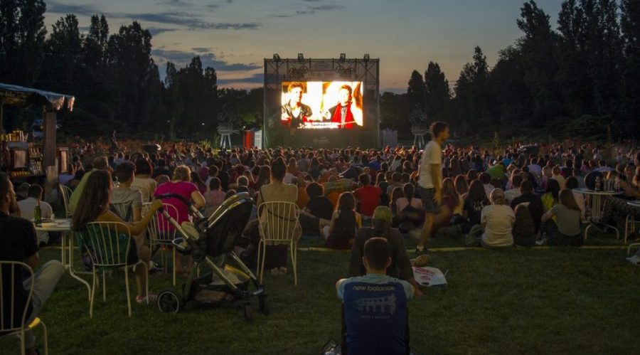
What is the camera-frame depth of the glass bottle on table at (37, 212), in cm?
643.8
